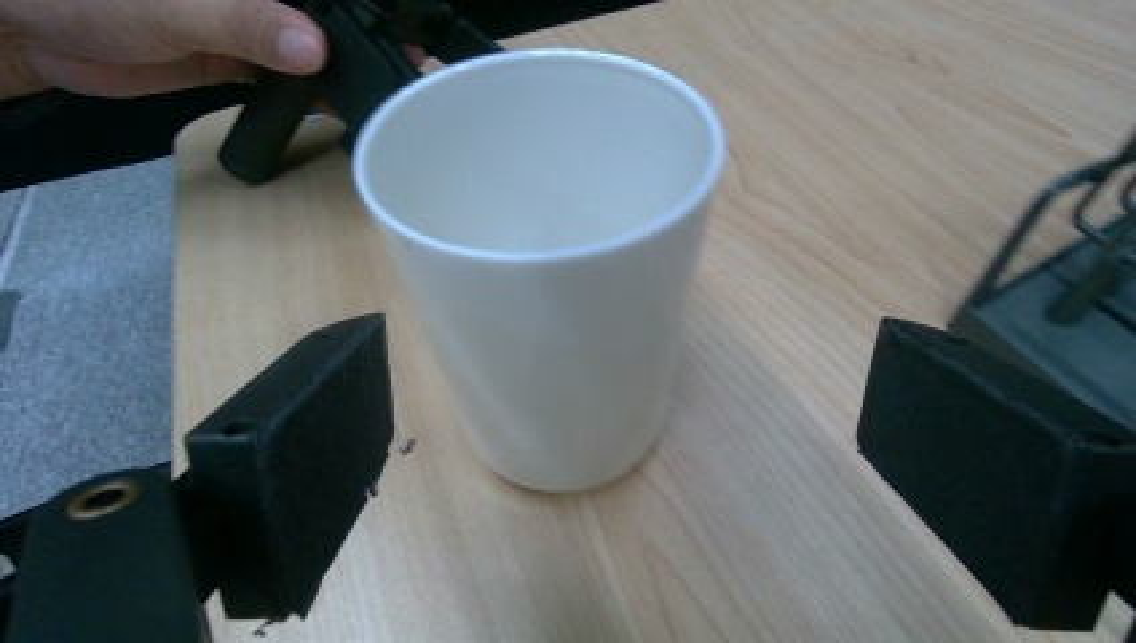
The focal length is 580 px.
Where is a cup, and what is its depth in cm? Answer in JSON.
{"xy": [537, 162], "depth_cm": 15.5}
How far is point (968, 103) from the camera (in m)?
0.30
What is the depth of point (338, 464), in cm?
7.6
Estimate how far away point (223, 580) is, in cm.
6.5
